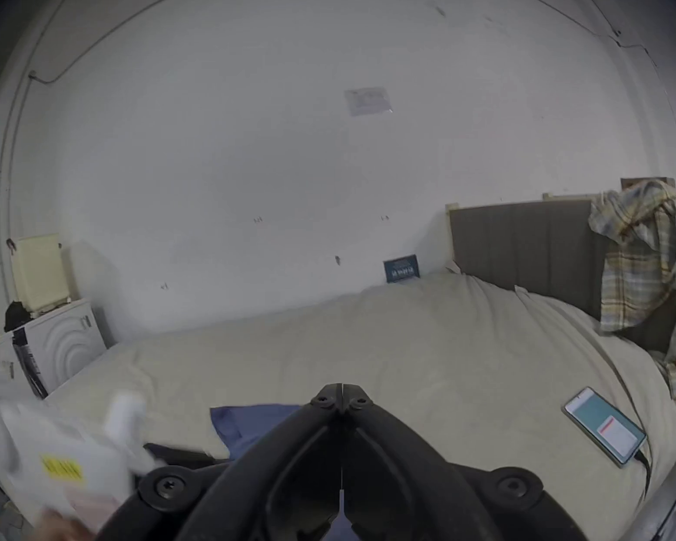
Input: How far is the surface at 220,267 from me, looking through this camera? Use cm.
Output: 116.9 cm.
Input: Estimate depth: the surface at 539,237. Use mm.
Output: 541 mm.
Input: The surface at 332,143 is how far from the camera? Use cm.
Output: 111.2 cm.
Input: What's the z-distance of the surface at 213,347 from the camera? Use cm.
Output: 82.7 cm.
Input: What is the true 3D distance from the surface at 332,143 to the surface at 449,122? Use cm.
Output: 67.0 cm.
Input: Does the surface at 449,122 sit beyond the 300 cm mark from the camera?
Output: Nope.
